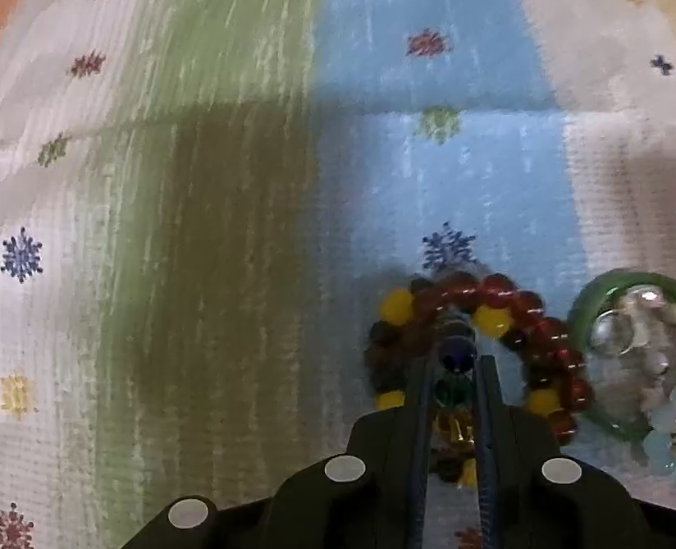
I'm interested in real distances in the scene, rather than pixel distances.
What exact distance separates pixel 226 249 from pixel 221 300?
0.021 metres

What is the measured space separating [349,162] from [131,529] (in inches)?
6.82

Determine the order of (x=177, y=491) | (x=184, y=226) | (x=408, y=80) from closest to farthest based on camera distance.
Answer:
1. (x=177, y=491)
2. (x=184, y=226)
3. (x=408, y=80)

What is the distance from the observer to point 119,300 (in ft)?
0.634

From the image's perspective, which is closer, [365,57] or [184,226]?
[184,226]

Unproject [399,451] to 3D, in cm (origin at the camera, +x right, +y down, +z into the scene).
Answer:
(1.0, 3.1, 8.5)

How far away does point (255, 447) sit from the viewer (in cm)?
17.4

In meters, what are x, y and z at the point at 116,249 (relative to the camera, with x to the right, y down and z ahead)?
(-0.095, -0.009, 0.200)

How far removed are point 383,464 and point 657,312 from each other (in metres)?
0.162

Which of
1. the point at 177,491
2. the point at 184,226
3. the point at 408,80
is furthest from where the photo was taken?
the point at 408,80

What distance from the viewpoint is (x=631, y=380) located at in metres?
0.176

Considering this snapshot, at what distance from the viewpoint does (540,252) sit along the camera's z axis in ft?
0.645

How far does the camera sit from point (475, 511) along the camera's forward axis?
6.49 inches

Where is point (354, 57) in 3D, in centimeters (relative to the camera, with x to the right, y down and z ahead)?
(0.5, -10.7, 23.4)

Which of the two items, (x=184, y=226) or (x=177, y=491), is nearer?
(x=177, y=491)

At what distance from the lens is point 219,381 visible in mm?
183

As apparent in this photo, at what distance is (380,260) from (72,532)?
0.552 ft

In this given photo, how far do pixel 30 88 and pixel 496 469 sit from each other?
0.955 feet

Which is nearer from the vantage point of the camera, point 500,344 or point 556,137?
point 500,344

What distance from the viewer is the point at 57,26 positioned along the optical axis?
25.1 centimetres

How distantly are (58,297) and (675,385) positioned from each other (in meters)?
0.261

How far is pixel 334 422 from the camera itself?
0.178 metres

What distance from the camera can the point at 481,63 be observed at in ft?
0.756
